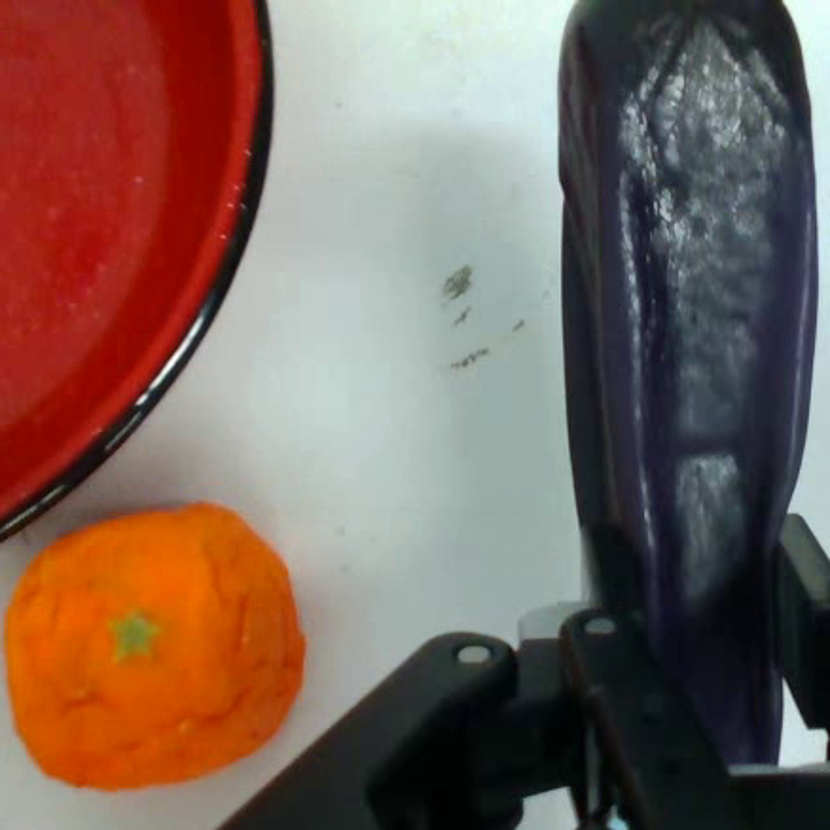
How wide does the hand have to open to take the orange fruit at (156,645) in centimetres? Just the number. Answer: 5.7
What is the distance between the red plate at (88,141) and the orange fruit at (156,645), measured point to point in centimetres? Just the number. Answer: 13.3
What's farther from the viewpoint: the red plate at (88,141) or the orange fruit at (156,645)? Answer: red plate
